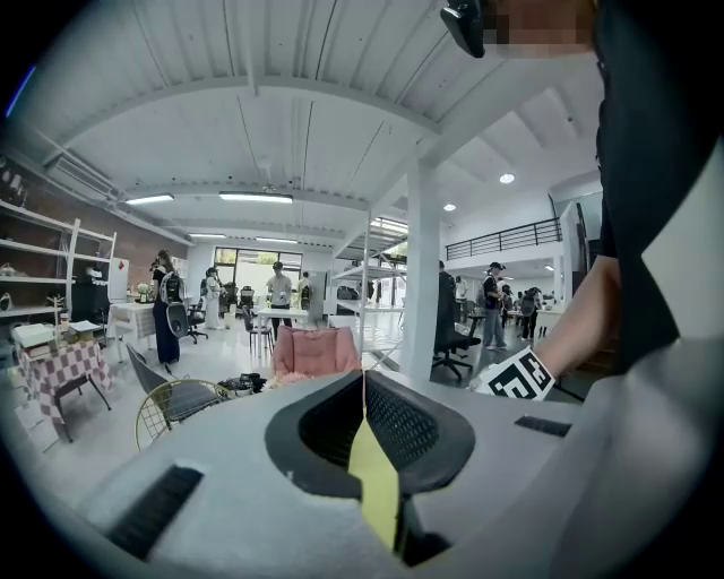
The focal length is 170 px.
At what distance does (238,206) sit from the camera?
308.9 centimetres

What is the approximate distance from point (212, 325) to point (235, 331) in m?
0.711

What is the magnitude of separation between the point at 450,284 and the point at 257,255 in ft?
16.271

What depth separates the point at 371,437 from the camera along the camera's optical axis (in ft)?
1.465

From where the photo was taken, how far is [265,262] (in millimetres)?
4598

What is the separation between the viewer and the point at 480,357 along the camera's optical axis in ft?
6.901

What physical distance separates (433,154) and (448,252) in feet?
26.648

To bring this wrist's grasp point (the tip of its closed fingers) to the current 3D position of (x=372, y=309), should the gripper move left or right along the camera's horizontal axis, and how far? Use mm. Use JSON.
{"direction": "right", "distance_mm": 90}

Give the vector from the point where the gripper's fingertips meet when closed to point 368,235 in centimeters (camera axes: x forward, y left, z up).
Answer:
(153.6, -4.6, 54.7)

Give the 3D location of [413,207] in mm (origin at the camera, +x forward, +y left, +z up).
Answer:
(1666, -531, 822)

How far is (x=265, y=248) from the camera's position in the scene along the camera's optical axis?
457.6 cm

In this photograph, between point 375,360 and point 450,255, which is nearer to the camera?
point 375,360

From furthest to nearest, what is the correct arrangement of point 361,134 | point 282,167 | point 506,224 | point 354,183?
point 506,224 → point 354,183 → point 282,167 → point 361,134

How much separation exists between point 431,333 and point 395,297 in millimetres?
4703

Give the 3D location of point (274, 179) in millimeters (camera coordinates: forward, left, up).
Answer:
(2324, 1425, 1723)

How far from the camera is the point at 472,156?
376.9 cm

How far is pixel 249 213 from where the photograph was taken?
3468 mm

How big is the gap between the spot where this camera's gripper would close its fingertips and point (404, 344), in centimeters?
172.4

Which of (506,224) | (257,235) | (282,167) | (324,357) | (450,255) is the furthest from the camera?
(450,255)

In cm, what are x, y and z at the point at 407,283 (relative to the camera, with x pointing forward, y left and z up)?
(170.4, -45.7, 2.6)

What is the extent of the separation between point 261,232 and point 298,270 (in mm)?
1515

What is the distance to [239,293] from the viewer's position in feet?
14.891

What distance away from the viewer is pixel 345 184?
2.573m

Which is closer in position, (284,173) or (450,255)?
(284,173)

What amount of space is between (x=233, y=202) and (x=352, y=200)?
100.81 inches

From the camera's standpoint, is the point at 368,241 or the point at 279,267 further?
the point at 279,267

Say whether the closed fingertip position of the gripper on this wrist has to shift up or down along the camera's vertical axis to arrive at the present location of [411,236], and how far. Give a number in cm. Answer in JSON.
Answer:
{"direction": "up", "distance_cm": 55.6}
